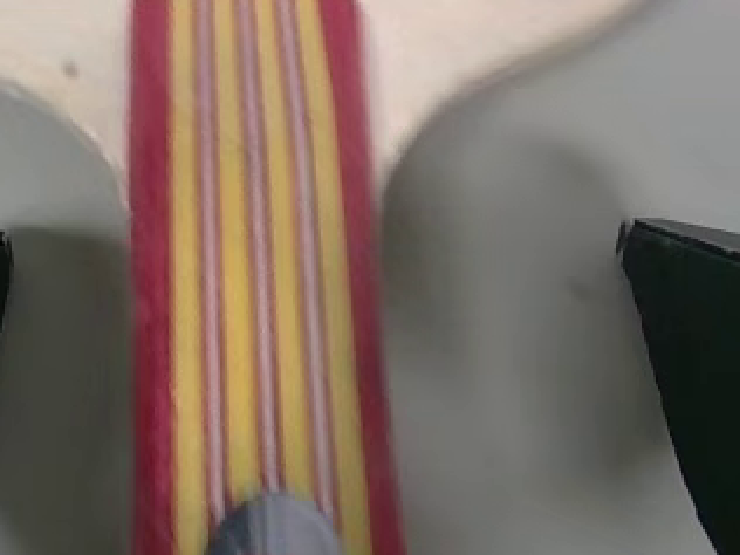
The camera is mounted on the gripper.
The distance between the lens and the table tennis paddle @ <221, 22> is 96 mm.
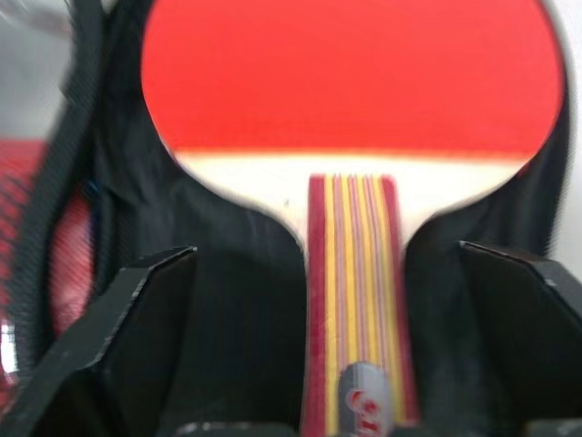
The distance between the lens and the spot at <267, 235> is 119 mm.
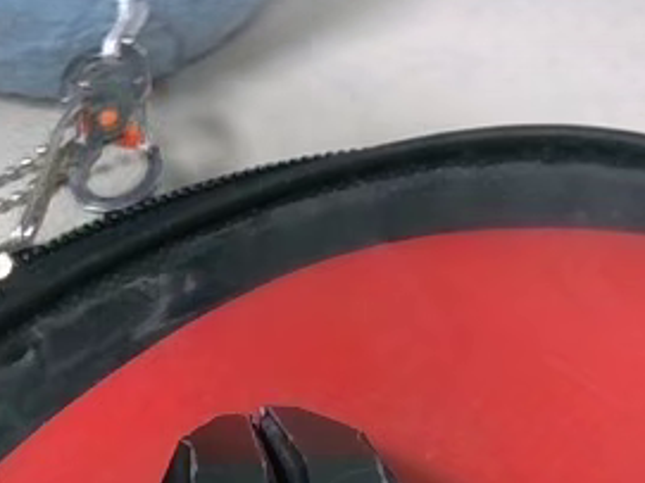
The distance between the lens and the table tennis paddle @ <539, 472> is 108 mm.
